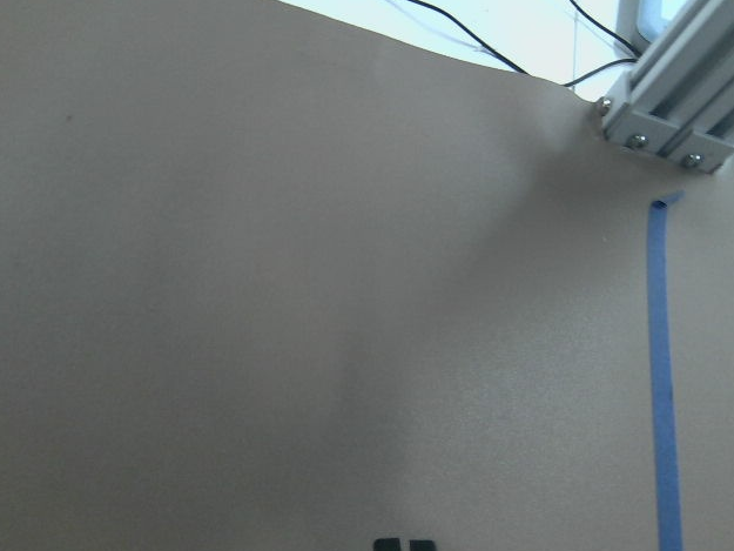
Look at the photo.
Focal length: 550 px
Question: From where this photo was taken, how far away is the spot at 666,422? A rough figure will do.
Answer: About 22 cm from the camera.

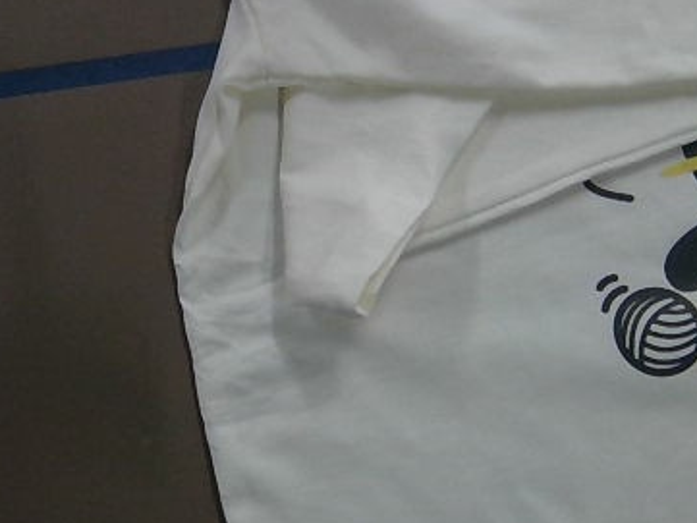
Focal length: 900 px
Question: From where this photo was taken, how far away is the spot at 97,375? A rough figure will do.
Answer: About 31 cm from the camera.

